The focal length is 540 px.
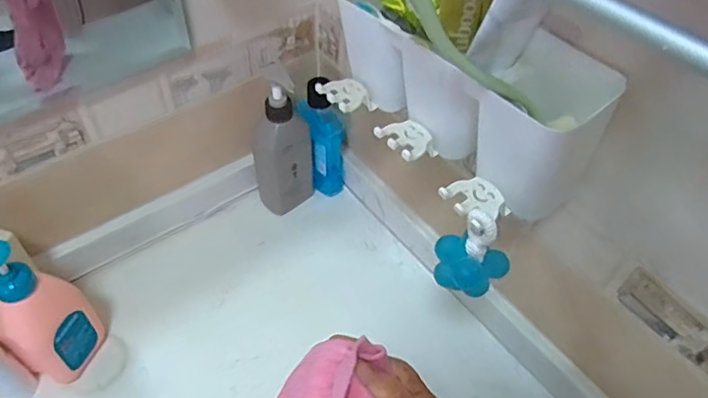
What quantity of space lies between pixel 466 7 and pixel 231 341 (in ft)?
1.429

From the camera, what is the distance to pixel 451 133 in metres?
0.466

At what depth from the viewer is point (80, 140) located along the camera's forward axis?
0.568 m

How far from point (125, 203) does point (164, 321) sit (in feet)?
0.503

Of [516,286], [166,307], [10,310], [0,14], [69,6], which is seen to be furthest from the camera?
[69,6]

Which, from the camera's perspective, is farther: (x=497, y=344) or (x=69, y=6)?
(x=69, y=6)

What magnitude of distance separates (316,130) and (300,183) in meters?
0.077

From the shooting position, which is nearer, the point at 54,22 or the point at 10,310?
the point at 10,310

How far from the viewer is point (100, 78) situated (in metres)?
1.015

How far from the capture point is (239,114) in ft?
2.249

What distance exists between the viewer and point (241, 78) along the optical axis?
0.653 m

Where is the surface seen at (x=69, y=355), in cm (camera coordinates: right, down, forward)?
(-30.3, 16.7, 55.2)

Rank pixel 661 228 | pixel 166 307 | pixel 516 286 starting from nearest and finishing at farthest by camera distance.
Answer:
pixel 661 228 → pixel 516 286 → pixel 166 307

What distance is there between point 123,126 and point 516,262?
444 millimetres

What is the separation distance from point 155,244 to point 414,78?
418 millimetres

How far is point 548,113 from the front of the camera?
432mm

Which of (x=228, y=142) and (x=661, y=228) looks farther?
(x=228, y=142)

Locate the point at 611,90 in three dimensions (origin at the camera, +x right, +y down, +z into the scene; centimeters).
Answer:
(17.1, -7.2, 38.3)

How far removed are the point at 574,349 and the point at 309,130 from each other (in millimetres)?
393

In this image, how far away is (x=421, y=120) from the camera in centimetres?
48.8

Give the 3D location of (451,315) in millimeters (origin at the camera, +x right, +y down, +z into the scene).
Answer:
(114, 140, 652)

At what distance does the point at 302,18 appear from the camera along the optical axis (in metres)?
0.663

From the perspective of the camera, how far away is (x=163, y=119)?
620mm
